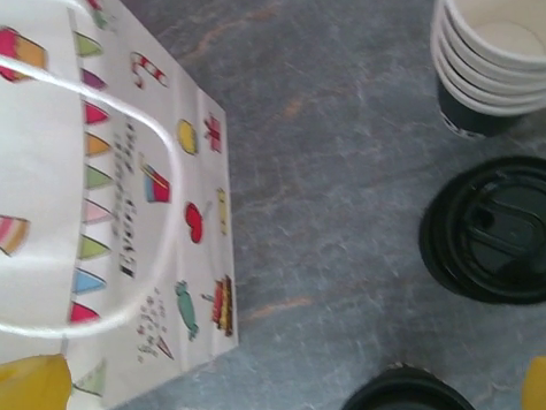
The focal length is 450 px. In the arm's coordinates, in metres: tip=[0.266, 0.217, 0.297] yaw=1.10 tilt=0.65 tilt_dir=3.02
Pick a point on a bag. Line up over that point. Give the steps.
Bag: pixel (78, 198)
Spot straight below the gripper: (385, 303)
Gap right in the picture ≈ -0.114 m
Gap up in the picture ≈ 0.054 m
Picture right, in the arm's axes = (cos(yaw), sin(yaw)) = (cos(1.10), sin(1.10)) = (0.454, 0.891)
Picture up, in the arm's axes = (-sin(yaw), cos(yaw)) = (-0.891, 0.454)
Move = gap right · picture right + gap up · picture up = -0.114 · (0.454, 0.891) + 0.054 · (-0.891, 0.454) = (-0.100, -0.077) m
Goal = tip + move = (0.266, 0.217) + (-0.100, -0.077) = (0.166, 0.140) m
Distance to move = √((-0.100)² + (-0.077)²) = 0.126 m
Lined up before the move (within 0.02 m)? 0.126 ≥ 0.02, so no
